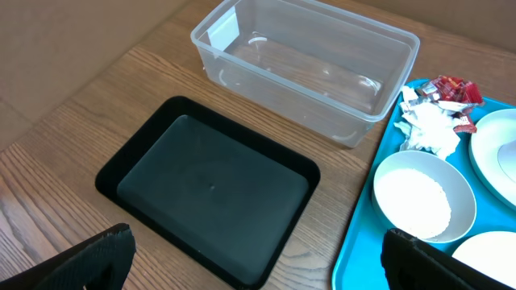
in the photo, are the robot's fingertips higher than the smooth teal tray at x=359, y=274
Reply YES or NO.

YES

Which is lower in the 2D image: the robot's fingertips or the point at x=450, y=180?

The robot's fingertips

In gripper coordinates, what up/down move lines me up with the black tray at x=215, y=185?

Down by 15.3 cm

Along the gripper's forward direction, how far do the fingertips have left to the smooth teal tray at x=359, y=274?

15.1 cm

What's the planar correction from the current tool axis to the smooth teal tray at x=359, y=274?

Right by 12.6 cm, down by 21.6 cm

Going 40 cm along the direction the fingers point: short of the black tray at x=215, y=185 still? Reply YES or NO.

NO

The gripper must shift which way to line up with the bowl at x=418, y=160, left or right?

Right

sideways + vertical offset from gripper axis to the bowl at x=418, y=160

Right by 22.0 cm, down by 10.5 cm

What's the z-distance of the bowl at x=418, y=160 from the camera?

36.0 cm

